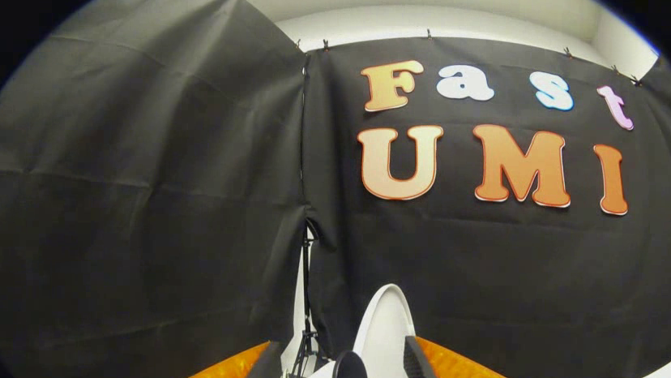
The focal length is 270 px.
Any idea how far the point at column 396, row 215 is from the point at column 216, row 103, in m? Looks like 0.817 m.
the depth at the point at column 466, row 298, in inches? It's roughly 31.4 in from the lens.
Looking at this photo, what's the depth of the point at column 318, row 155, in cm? About 126.1 cm.
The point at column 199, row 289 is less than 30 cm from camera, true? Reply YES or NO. NO.
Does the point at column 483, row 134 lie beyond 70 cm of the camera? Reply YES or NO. YES.
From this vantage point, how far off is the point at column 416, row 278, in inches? Maybe 36.3 in.
